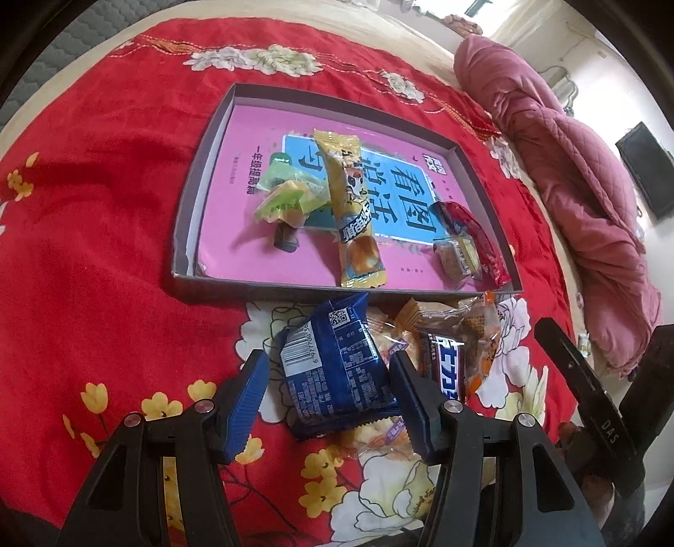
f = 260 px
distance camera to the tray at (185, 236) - 5.3 inches
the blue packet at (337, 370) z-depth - 4.9 inches
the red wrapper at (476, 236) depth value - 8.9 inches
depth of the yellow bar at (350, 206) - 6.3 inches
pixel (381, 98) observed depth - 12.1 inches
